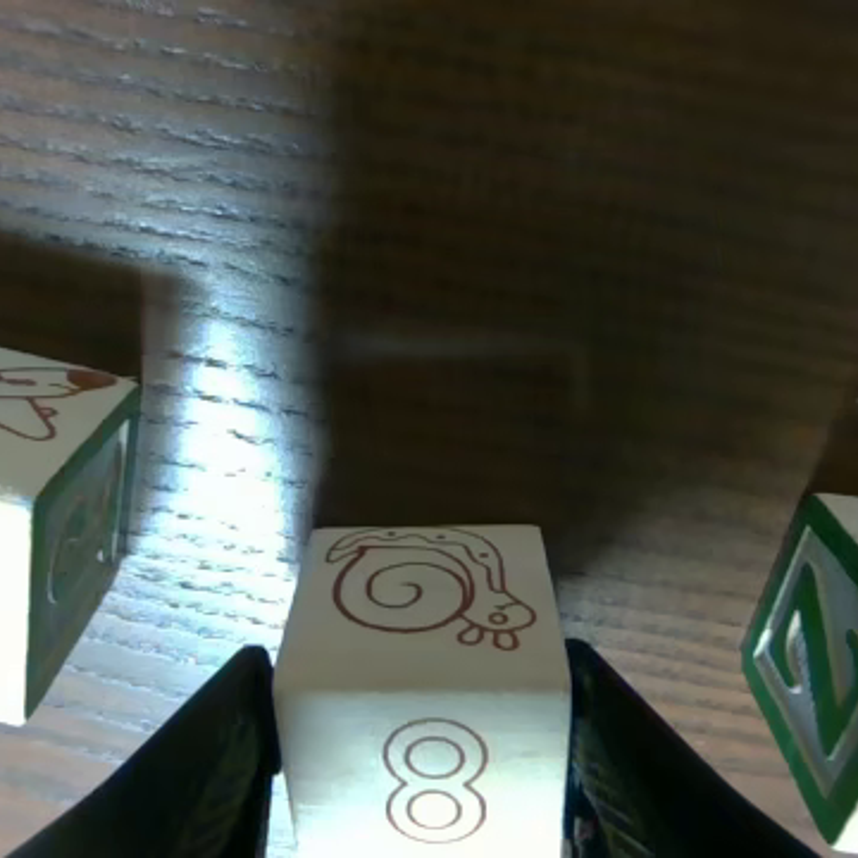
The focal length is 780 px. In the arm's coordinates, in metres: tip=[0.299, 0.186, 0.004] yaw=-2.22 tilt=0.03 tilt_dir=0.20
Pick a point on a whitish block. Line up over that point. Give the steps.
Whitish block: pixel (420, 670)
Spot straight below the gripper: (398, 709)
Offset right in the image ≈ 0.002 m
Offset up in the image ≈ 0.017 m
Image right, in the arm's axes = (cos(yaw), sin(yaw)) = (cos(-2.22), sin(-2.22)) = (-0.605, -0.797)
Image up, in the arm's axes = (-sin(yaw), cos(yaw)) = (0.797, -0.605)
Move = offset right · image right + offset up · image up = 0.002 · (-0.605, -0.797) + 0.017 · (0.797, -0.605) = (0.012, -0.012) m
Goal = tip + move = (0.299, 0.186) + (0.012, -0.012) = (0.311, 0.174) m
Distance to move = √(0.012² + (-0.012)²) = 0.017 m
Already lined up (within 0.02 m)? 0.017 < 0.02, so yes
